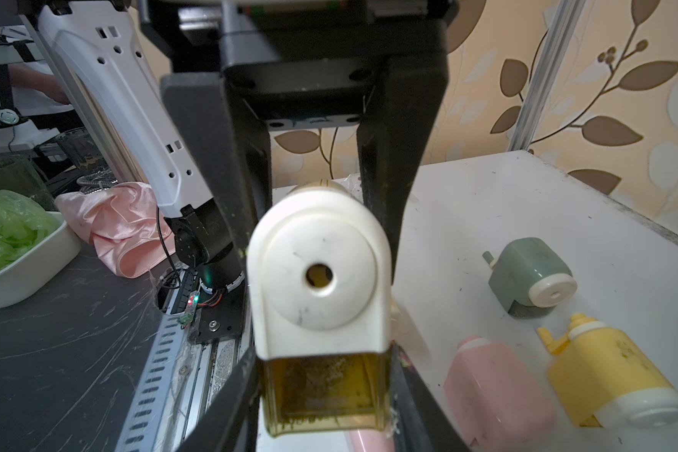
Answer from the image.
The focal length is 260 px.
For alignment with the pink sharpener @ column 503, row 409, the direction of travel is right.
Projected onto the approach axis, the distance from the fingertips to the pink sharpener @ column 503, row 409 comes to 0.059 metres.
